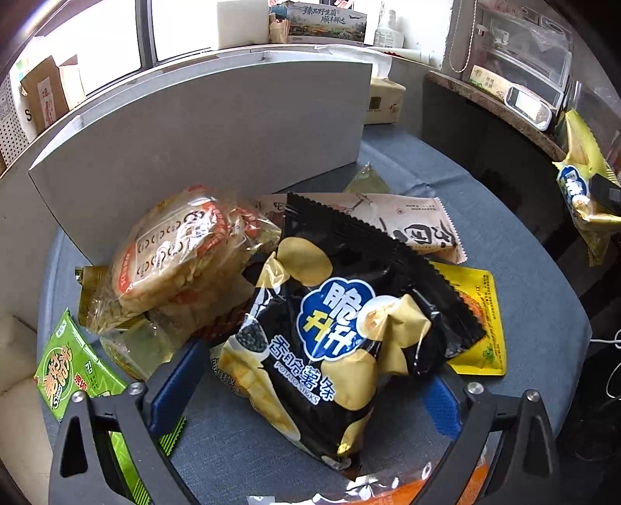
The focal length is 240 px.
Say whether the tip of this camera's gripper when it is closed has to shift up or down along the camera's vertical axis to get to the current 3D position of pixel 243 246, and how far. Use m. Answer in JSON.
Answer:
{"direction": "up", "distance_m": 0.046}

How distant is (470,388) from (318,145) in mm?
215

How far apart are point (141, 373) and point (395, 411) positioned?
0.457ft

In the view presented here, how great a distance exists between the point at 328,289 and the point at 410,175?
0.22 meters

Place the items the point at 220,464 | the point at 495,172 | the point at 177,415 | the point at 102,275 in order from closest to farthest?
the point at 177,415
the point at 220,464
the point at 102,275
the point at 495,172

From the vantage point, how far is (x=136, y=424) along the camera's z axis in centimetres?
4.6

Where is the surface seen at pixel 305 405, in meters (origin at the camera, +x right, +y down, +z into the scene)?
(0.000, 0.052, 0.081)

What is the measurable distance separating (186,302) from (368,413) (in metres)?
0.10

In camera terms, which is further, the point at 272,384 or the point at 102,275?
the point at 102,275

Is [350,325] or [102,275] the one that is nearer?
[350,325]

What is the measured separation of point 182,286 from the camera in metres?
0.10

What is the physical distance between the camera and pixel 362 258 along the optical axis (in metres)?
0.10

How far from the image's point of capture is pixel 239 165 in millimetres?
166

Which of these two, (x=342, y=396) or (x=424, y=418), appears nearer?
(x=342, y=396)

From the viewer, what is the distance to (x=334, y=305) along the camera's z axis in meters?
0.10

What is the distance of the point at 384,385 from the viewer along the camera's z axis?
0.12 m

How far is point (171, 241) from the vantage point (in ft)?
0.33

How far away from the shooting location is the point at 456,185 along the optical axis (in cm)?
24.4

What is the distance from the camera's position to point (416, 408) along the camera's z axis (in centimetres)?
11.2

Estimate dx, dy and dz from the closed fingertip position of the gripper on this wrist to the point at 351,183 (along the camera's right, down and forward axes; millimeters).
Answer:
(35, -101, 44)

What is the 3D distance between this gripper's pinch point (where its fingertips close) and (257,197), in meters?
0.11

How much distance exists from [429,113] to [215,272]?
2.472 ft

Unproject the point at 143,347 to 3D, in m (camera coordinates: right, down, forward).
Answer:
(-0.084, 0.040, 0.098)

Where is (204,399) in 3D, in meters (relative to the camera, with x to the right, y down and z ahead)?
(-0.058, 0.074, 0.113)

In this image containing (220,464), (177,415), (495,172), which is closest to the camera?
(177,415)

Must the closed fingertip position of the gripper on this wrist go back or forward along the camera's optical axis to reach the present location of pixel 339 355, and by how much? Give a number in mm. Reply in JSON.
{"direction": "back", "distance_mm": 45}

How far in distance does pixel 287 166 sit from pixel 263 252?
0.11 metres
